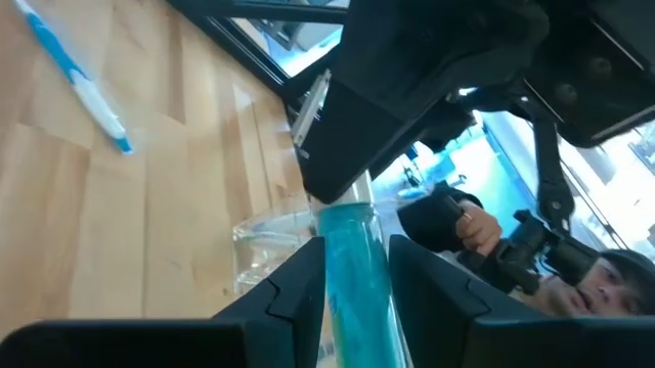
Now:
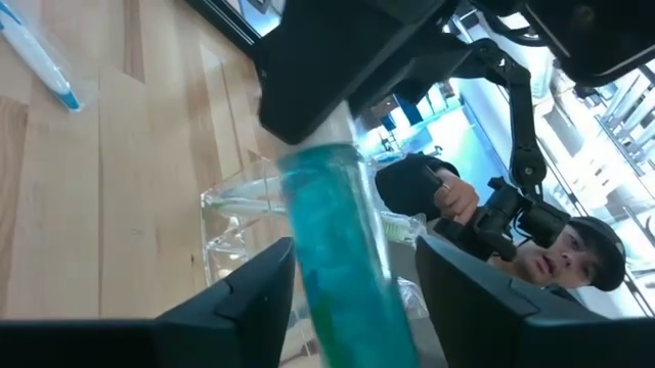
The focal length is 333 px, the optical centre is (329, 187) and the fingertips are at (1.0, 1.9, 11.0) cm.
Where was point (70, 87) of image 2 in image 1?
[125, 132]
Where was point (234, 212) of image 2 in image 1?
[264, 245]
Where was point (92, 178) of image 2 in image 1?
[139, 214]
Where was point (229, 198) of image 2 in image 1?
[260, 232]
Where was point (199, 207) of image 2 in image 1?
[231, 240]
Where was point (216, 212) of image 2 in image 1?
[247, 245]
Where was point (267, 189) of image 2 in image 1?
[296, 224]
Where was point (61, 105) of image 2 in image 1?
[117, 149]
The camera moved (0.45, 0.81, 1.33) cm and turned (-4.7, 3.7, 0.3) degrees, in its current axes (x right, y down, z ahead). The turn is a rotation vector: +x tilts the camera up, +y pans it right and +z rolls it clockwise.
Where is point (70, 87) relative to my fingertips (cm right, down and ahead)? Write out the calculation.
Same point in image 1: (125, 132)
Lens distortion: small
Without the rotation = (125, 132) rotated by (4.7, -3.7, -0.3) degrees = (90, 102)
Disparity in x = 90 - 70 = 20 px
Pixels from centre = 90 - 329 = -239 px
Depth = (focal length × move right - pixels from centre × move ahead) / disparity = (333 × 0.45 - (-239) × 1.33) / 20 = (149.85 - (-317.87)) / 20 = 467.72 / 20 = 23.4 cm
Right of the camera ≈ -18.5 cm
Down from the camera ≈ -7.1 cm
From the fingertips = (right, down, depth) - fingertips = (-18.5, -7.1, 23.4) - (1.0, 1.9, 11.0) = (-19.5, -9.0, 12.4) cm
Would closing now pinch that exact spot? no
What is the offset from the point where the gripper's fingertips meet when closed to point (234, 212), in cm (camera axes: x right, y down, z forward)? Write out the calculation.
Same point in image 1: (264, 245)
Lens distortion: small
Without the rotation = (264, 245) rotated by (4.7, -3.7, -0.3) degrees = (242, 218)
Disparity in x = 242 - 234 = 8 px, too small to triangulate
Depth ≈ 34.8 cm
Right of the camera = (x - centre x) × depth / focal length = (234 - 329) × 34.8 / 333 = -9.9 cm
Down from the camera = (y - centre y) × depth / focal length = (212 - 187) × 34.8 / 333 = 2.6 cm
From the fingertips = (right, down, depth) - fingertips = (-9.9, 2.6, 34.8) - (1.0, 1.9, 11.0) = (-10.9, 0.7, 23.8) cm
Would closing now pinch that exact spot? no
